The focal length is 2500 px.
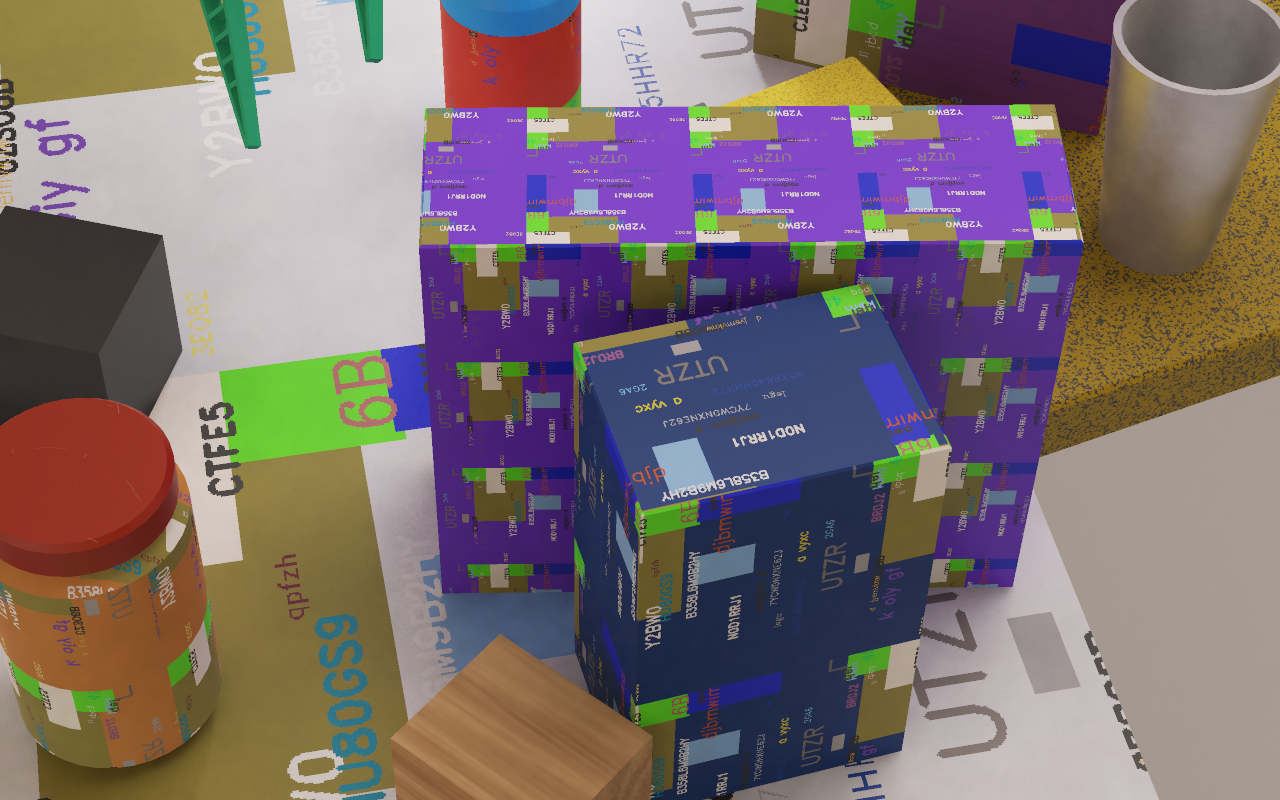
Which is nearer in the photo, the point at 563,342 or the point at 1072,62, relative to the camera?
the point at 563,342

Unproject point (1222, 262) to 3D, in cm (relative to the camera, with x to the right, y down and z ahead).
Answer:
(22.9, -5.4, 98.4)

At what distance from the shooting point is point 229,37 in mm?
868

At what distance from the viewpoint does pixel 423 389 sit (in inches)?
36.67

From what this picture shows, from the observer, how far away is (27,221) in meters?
0.90

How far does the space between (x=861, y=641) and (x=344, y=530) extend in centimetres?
20.9

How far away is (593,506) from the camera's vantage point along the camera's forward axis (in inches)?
29.96

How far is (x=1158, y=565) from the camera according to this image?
2.08 m

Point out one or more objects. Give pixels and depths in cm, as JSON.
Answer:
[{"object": "cube", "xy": [82, 313], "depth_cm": 87.1}, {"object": "jar", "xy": [102, 585], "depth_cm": 74.5}]

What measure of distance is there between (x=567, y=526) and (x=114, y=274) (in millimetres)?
188

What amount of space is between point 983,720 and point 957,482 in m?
0.08

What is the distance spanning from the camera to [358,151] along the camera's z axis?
1.02m

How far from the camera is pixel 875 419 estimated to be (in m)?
0.72

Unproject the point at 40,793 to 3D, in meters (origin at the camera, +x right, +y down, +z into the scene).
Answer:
(-0.194, 0.127, 0.810)

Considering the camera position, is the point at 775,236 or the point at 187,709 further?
the point at 187,709

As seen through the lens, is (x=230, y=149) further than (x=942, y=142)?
Yes

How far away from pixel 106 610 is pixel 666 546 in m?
0.17

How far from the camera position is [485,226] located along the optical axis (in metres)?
0.75
